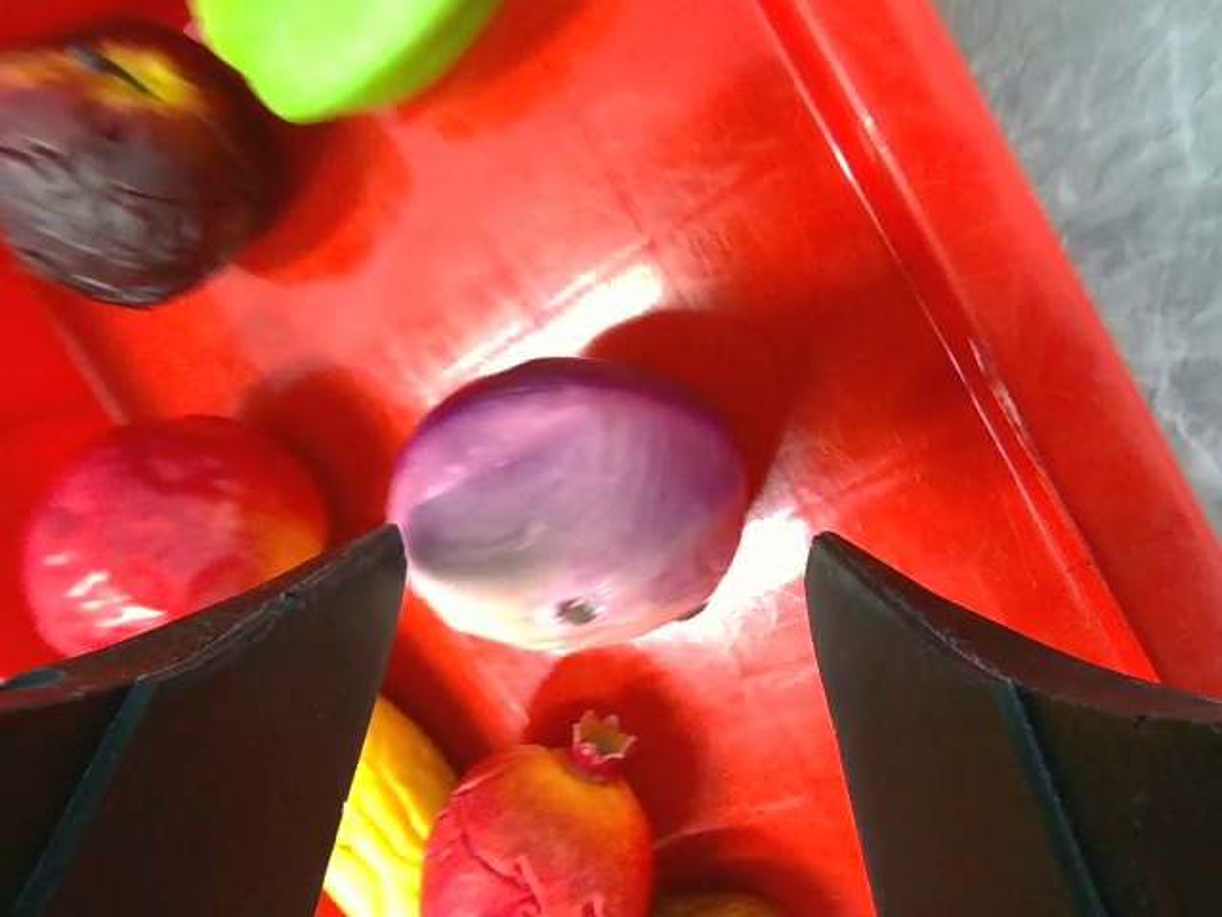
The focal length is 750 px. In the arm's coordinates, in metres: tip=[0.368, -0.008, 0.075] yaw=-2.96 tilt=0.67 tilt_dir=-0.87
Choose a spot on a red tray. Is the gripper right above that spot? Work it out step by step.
Red tray: pixel (766, 201)
Going straight down, the gripper lands at: (599, 548)
Gap right in the picture: about 0.019 m
Gap up in the picture: about 0.066 m
Picture right, in the arm's axes = (cos(yaw), sin(yaw)) = (cos(-2.96), sin(-2.96)) = (-0.984, -0.181)
Picture up, in the arm's axes = (-sin(yaw), cos(yaw)) = (0.181, -0.984)
Move = gap right * picture right + gap up * picture up = 0.019 * (-0.984, -0.181) + 0.066 * (0.181, -0.984) = (-0.007, -0.068) m
Goal = tip + move = (0.368, -0.008) + (-0.007, -0.068) = (0.361, -0.076) m
Distance to move = sqrt((-0.007)^2 + (-0.068)^2) = 0.068 m
Lined up (within 0.02 m)? 0.068 >= 0.02, so no
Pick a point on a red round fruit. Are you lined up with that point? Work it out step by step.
Red round fruit: pixel (180, 514)
Going straight down, the gripper lands at: (599, 548)
Gap right in the picture: about -0.115 m
Gap up in the picture: about -0.008 m, ignoring height (the point only appears above the landing spot because of the viewpoint)
Picture right, in the arm's axes = (cos(yaw), sin(yaw)) = (cos(-2.96), sin(-2.96)) = (-0.984, -0.181)
Picture up, in the arm's axes = (-sin(yaw), cos(yaw)) = (0.181, -0.984)
Move = gap right * picture right + gap up * picture up = -0.115 * (-0.984, -0.181) + (-0.008) * (0.181, -0.984) = (0.112, 0.029) m
Goal = tip + move = (0.368, -0.008) + (0.112, 0.029) = (0.480, 0.021) m
Distance to move = sqrt(0.112^2 + 0.029^2) = 0.116 m
Lined up (within 0.02 m)? 0.116 >= 0.02, so no
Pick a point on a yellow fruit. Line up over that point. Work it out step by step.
Yellow fruit: pixel (401, 791)
Going straight down, the gripper lands at: (599, 548)
Gap right in the picture: about -0.081 m
Gap up in the picture: about -0.108 m
Picture right, in the arm's axes = (cos(yaw), sin(yaw)) = (cos(-2.96), sin(-2.96)) = (-0.984, -0.181)
Picture up, in the arm's axes = (-sin(yaw), cos(yaw)) = (0.181, -0.984)
Move = gap right * picture right + gap up * picture up = -0.081 * (-0.984, -0.181) + (-0.108) * (0.181, -0.984) = (0.060, 0.121) m
Goal = tip + move = (0.368, -0.008) + (0.060, 0.121) = (0.428, 0.113) m
Distance to move = sqrt(0.060^2 + 0.121^2) = 0.135 m
Lined up to begin with (within 0.02 m)? 0.135 >= 0.02, so no
